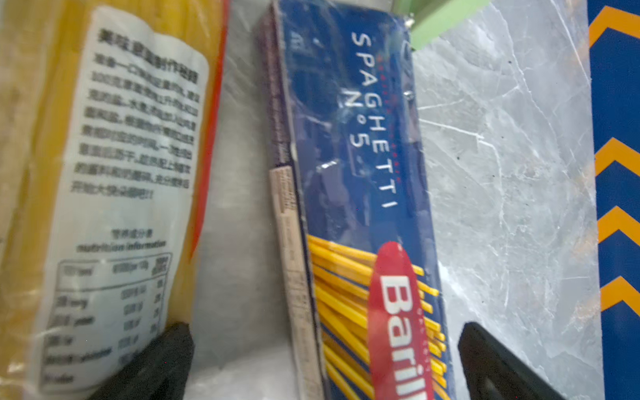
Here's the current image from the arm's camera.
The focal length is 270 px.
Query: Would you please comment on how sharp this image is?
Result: Somewhat blurry, especially on the left.
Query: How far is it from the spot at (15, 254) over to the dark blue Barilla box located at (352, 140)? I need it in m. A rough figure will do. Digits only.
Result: 0.10
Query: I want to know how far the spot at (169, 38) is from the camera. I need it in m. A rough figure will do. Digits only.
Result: 0.08
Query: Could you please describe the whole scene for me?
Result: A dark blue box of Barilla spaghetti No. 5 lies on a grey marbled surface, with a yellow package bearing a white label of Chinese text and nutrition information to its left. A light green object is partly visible at the top, and a dark blue strip with yellow-orange chevrons runs along the right edge. Two dark gripper tips show at the bottom of the view.
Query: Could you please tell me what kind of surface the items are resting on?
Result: They are resting on a grey, marble-patterned surface with pale veins.
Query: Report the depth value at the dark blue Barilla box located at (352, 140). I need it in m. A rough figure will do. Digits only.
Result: 0.10
